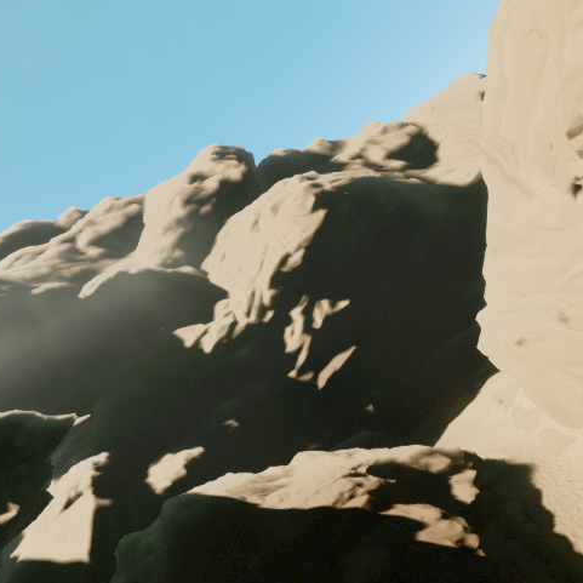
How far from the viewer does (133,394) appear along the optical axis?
50.4 m

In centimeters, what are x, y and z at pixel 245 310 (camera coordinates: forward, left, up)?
(5566, 673, -266)

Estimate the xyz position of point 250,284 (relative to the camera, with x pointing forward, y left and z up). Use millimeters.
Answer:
(56014, 6081, 1185)

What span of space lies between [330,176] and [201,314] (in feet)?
101

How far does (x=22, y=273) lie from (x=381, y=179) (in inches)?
2625

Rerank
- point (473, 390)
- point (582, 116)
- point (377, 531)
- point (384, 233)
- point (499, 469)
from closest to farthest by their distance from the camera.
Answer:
1. point (377, 531)
2. point (582, 116)
3. point (499, 469)
4. point (473, 390)
5. point (384, 233)

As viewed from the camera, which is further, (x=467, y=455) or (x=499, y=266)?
(x=499, y=266)

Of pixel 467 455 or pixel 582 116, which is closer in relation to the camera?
pixel 582 116

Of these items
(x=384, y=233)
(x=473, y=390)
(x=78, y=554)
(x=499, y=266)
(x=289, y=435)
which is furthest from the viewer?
(x=384, y=233)

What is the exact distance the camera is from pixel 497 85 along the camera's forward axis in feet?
78.6

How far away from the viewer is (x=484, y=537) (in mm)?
18598

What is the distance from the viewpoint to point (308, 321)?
53711 mm

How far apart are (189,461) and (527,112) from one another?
4136cm

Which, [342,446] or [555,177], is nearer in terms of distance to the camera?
[555,177]

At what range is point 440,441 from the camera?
141 ft

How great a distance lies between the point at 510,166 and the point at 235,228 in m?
45.5

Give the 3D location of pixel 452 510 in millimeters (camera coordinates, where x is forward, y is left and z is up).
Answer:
(18462, -7346, -10014)

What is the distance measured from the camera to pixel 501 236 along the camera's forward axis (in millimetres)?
28096

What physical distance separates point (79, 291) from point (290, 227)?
129 ft

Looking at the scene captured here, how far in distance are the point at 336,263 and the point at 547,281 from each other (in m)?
32.7

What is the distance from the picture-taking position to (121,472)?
40.7m

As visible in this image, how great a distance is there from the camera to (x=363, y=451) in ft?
85.5

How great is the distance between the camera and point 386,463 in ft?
72.6
